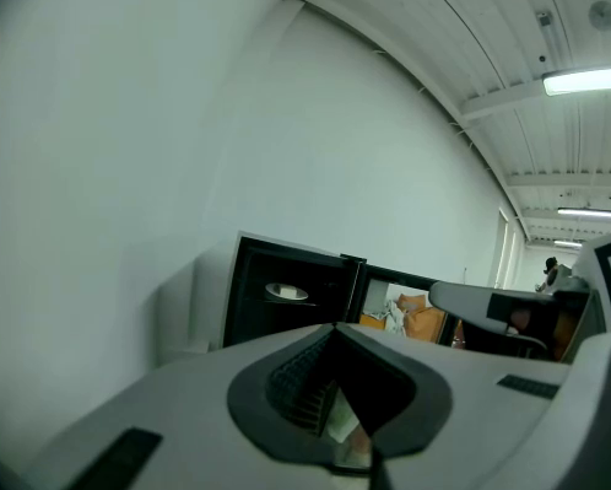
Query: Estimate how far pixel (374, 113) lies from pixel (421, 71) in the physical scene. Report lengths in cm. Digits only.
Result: 70.2
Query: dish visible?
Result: yes
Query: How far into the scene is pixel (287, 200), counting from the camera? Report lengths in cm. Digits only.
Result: 96.2
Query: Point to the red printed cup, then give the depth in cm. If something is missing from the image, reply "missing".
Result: missing
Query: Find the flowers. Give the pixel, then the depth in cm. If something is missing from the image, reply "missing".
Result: missing
